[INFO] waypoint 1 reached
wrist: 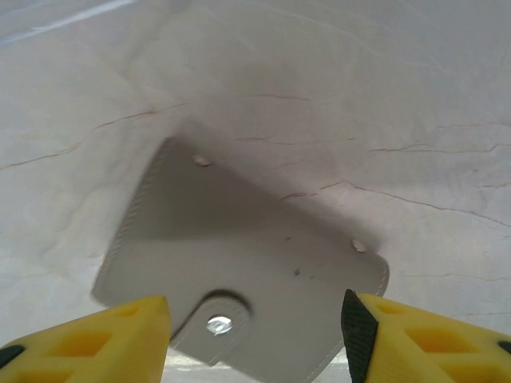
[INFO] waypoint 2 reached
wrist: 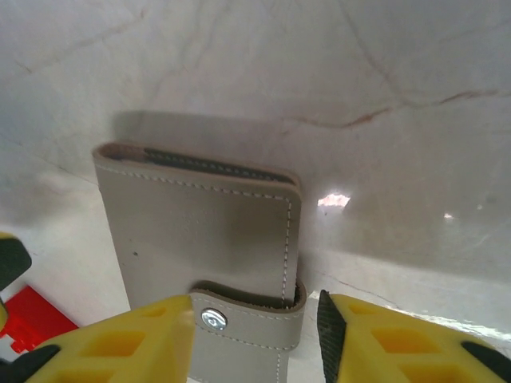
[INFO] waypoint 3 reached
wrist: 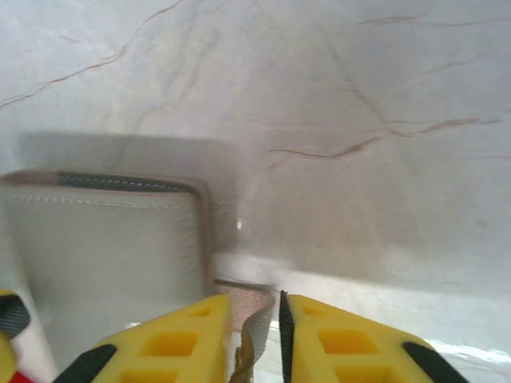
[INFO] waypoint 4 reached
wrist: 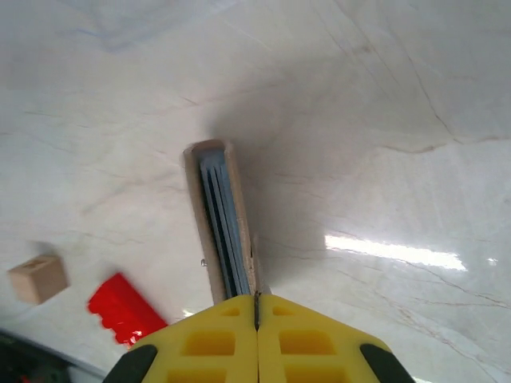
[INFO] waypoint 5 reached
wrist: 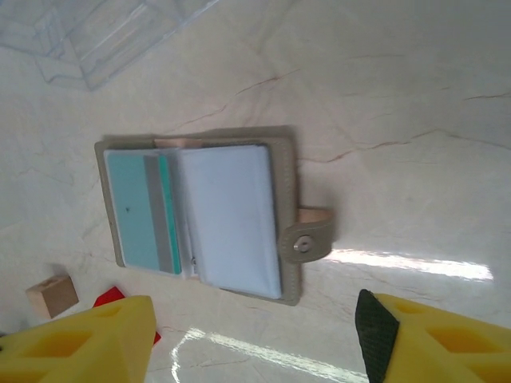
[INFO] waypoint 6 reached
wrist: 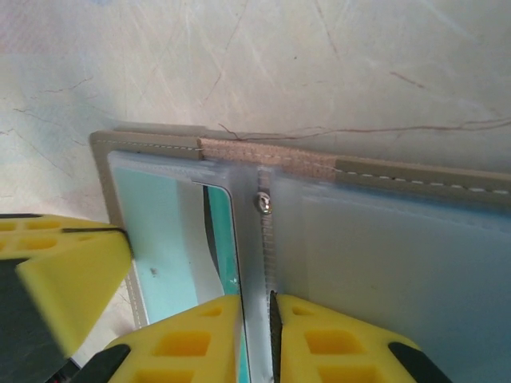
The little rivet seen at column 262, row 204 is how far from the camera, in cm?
Approximately 8.3 cm.
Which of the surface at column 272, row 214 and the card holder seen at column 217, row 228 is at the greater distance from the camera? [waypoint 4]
Looks like the surface at column 272, row 214.
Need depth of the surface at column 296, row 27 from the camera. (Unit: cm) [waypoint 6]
Depth: 6.8 cm.
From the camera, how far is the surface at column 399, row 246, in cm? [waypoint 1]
The depth is 13.9 cm.
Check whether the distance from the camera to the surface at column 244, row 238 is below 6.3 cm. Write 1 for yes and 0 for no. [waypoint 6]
0
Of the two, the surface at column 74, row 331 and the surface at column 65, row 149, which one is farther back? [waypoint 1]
The farther one is the surface at column 65, row 149.
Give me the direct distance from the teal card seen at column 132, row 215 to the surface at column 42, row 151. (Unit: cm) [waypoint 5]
Close to 13.0 cm.
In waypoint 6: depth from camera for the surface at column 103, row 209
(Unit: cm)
Maybe 15.2 cm.
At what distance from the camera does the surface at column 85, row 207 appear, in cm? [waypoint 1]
13.7 cm, roughly.
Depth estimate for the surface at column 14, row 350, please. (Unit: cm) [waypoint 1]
About 6.2 cm from the camera.
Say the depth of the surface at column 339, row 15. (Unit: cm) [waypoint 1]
Roughly 11.2 cm.
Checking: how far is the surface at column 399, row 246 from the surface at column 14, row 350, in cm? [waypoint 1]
They're about 13.7 cm apart.
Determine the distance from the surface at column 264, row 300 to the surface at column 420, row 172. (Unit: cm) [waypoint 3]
About 6.7 cm apart.
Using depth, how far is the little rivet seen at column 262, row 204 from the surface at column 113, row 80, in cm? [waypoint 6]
Estimated: 7.3 cm.
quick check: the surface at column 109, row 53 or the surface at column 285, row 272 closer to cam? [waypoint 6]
The surface at column 285, row 272.
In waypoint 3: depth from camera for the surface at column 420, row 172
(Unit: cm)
Roughly 8.4 cm.
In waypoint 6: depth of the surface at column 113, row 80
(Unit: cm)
I'd estimate 11.1 cm.
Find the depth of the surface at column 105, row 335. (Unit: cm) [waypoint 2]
It's about 6.8 cm away.
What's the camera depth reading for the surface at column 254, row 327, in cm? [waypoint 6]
Around 9.7 cm.
